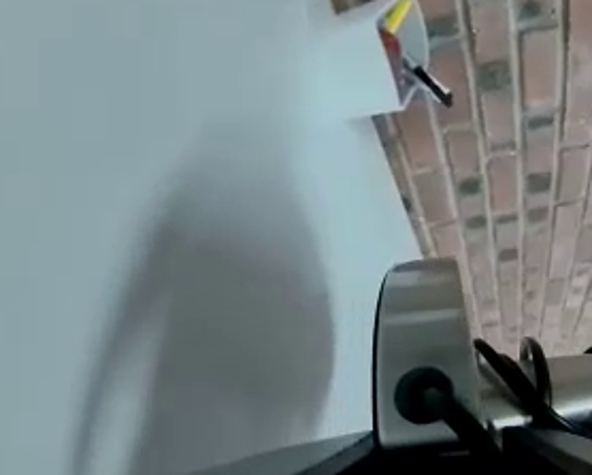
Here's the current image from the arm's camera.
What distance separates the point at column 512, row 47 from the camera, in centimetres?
30.0 centimetres
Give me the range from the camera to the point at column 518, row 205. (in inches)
17.7 inches
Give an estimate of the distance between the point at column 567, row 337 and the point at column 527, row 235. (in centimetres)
55.3 centimetres
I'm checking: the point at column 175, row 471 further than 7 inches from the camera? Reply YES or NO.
NO
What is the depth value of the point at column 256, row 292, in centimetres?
18.5 centimetres
